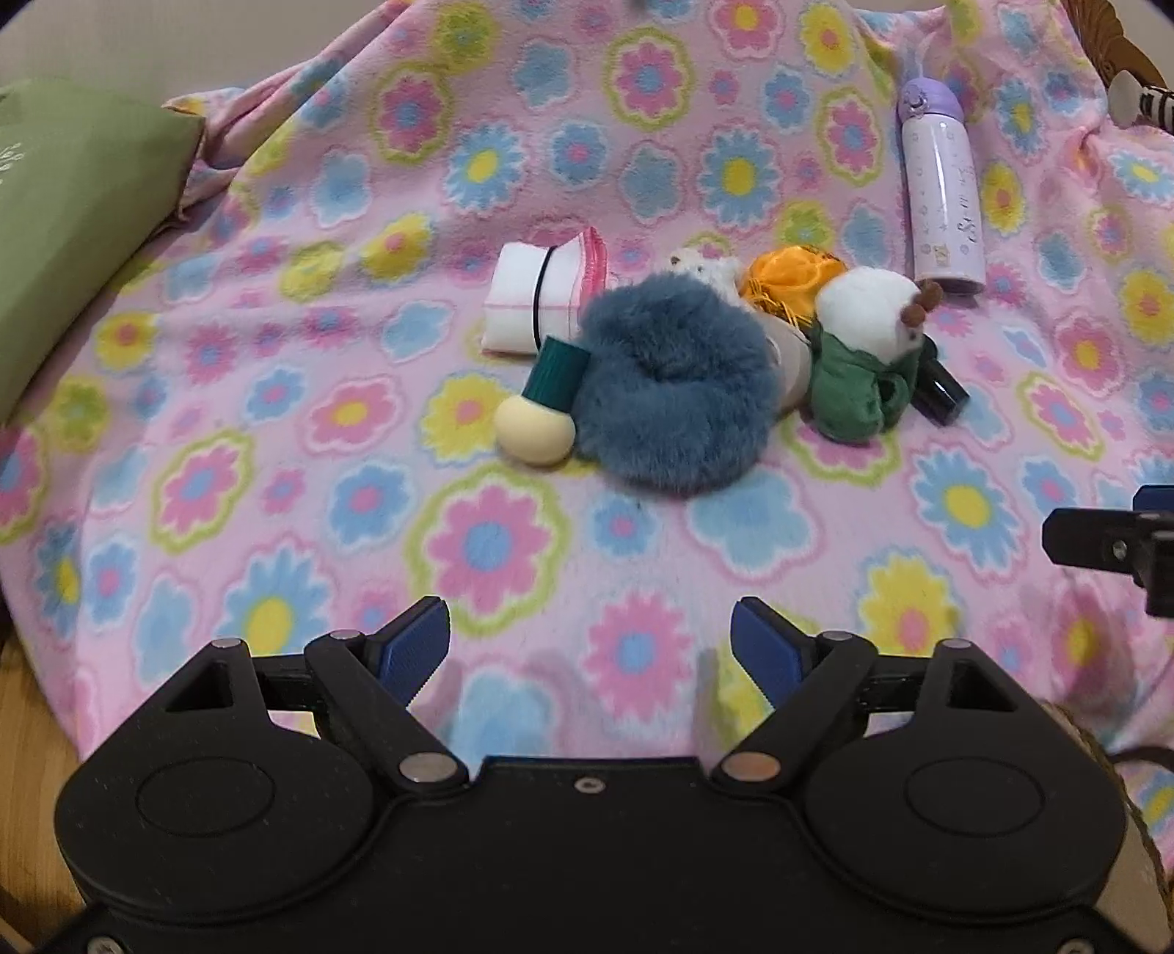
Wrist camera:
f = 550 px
To switch this shot from landscape to portrait, suppose you rotate it a quarter turn to the right, clockwise. Would the lilac bottle at x=939, y=164 then sit below or above the blue fluffy scrunchie?
Answer:
below
If the picture were flipped upside down, would the lilac bottle at x=939, y=164 be above the blue fluffy scrunchie?
Answer:
no
Does a push to the left in the image carry the blue fluffy scrunchie away from or toward the lilac bottle at x=939, y=164?
Answer:
away from
Which has less clearance from the photo's bottom edge, the lilac bottle at x=939, y=164 or the blue fluffy scrunchie?
Answer:
the blue fluffy scrunchie
